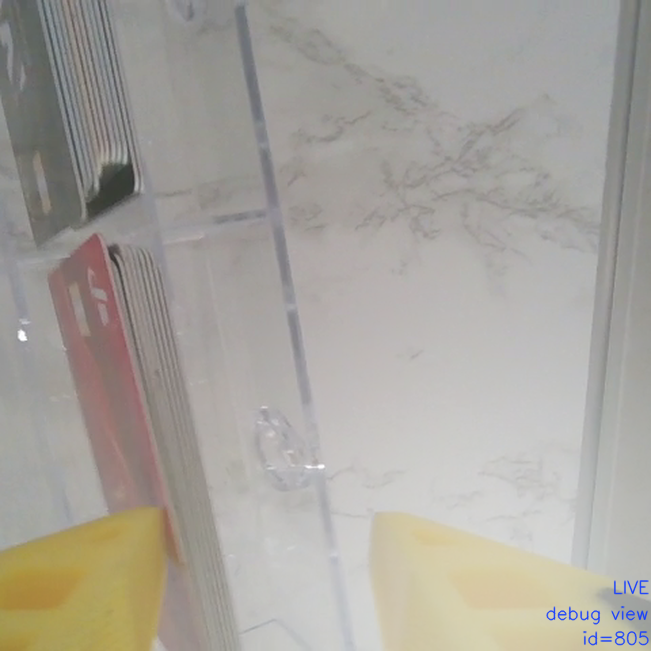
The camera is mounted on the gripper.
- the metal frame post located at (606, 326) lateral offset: Right 17.3 centimetres
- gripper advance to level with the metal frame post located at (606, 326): 18.1 centimetres
